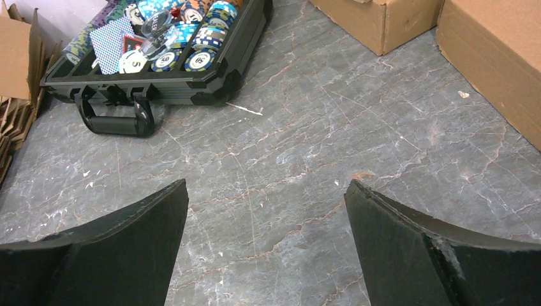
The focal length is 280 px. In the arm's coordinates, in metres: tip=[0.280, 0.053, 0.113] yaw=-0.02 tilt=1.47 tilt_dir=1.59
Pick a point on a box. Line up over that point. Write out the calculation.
Box: at (489, 29)
Going straight down, the gripper lands at: (307, 237)
Gap right in the picture ≈ 0.170 m
Gap up in the picture ≈ 0.138 m
Picture right, in the arm's axes = (cos(yaw), sin(yaw)) = (cos(-0.02), sin(-0.02)) = (1.000, -0.020)
Picture up, in the arm's axes = (-sin(yaw), cos(yaw)) = (0.020, 1.000)
Move = gap right × picture right + gap up × picture up = 0.170 × (1.000, -0.020) + 0.138 × (0.020, 1.000) = (0.173, 0.135) m
Target = tip + move = (0.280, 0.053) + (0.173, 0.135) = (0.453, 0.188) m
Length of the move = √(0.173² + 0.135²) = 0.219 m
Lined up before the move (within 0.02 m)? 0.219 ≥ 0.02, so no
